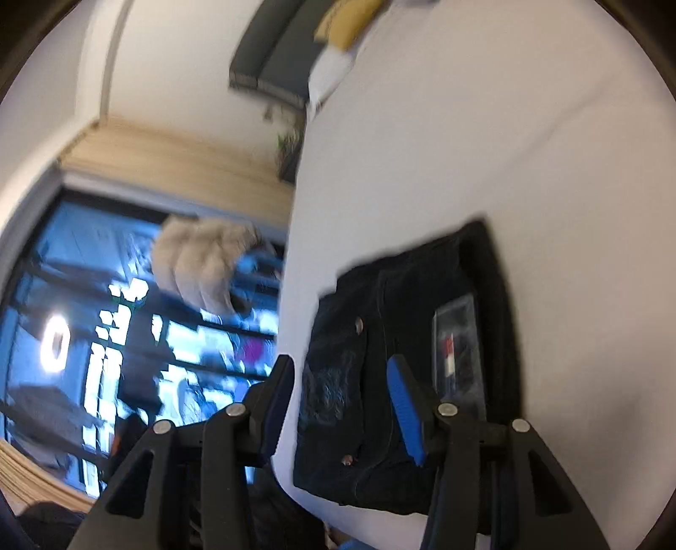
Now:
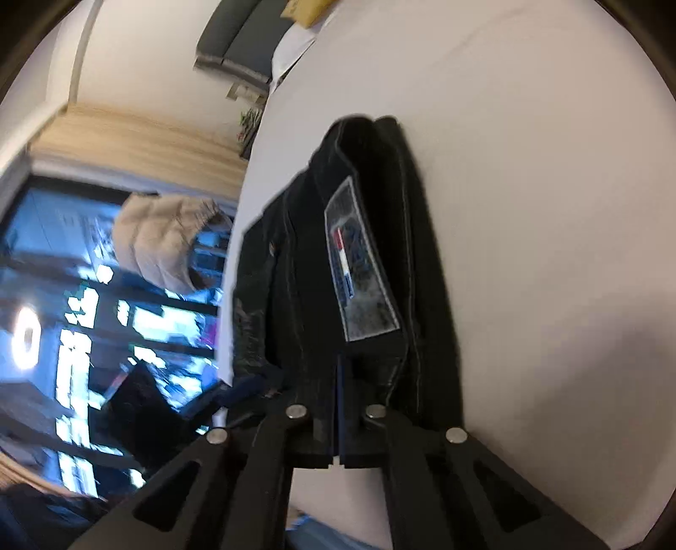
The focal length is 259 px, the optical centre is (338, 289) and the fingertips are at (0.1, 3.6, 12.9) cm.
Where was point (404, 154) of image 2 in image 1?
[496, 252]
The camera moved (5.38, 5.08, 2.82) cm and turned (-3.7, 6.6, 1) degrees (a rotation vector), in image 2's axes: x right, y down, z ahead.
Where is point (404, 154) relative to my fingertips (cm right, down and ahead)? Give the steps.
Same point in image 1: (496, 252)
Lens distortion: too large to triangulate
Estimated depth ~ 15.2 cm
Right of the camera ~ 4.4 cm
Down from the camera ~ -9.0 cm
Offset = (right, down, depth) - fingertips = (4.4, -9.0, 15.2) - (0.1, 3.6, 12.9) = (4.3, -12.6, 2.3) cm
Between the fingers? no
